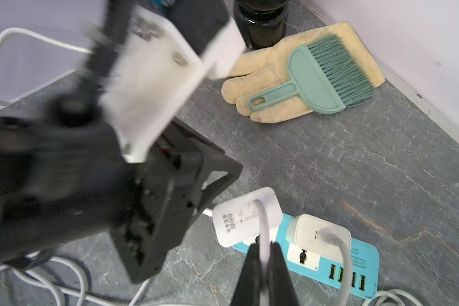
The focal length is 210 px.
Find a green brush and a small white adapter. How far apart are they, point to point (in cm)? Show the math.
Green brush: pixel (329, 81), depth ≈ 30.8 cm
Small white adapter: pixel (235, 218), depth ≈ 13.1 cm
Offset in the image plane ≈ 17.7 cm
Depth offset = 30.8 - 13.1 = 17.7 cm
Total distance = sqrt(offset in the image plane^2 + depth offset^2) = sqrt(17.7^2 + 17.7^2) = 25.0 cm
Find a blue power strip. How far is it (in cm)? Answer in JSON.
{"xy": [327, 274], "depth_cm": 20.9}
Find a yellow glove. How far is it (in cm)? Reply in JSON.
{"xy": [260, 70], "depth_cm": 32.2}
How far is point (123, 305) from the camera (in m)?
0.221
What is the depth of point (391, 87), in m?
0.323
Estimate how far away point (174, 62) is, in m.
0.093
